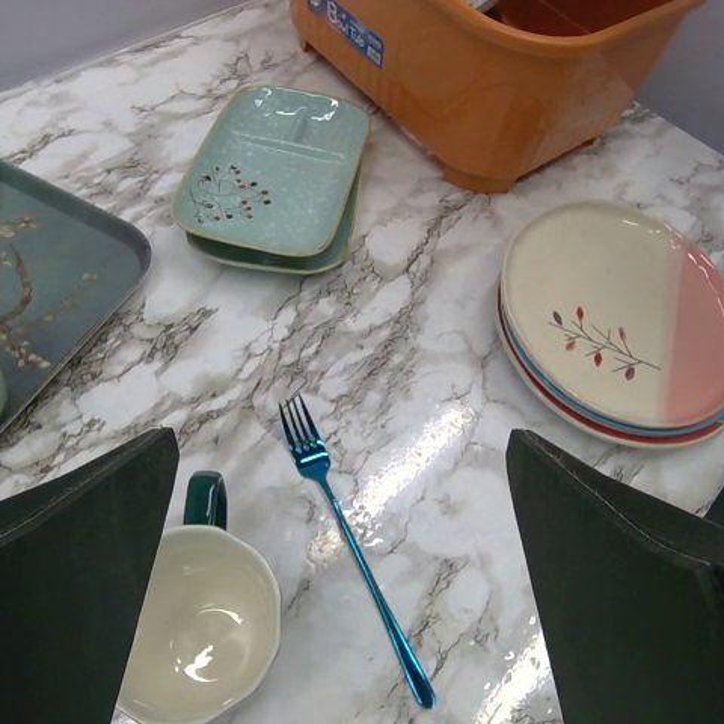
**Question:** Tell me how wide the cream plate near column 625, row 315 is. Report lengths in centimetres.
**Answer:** 20.6cm

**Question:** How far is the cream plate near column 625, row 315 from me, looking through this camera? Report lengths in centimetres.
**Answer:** 47.0cm

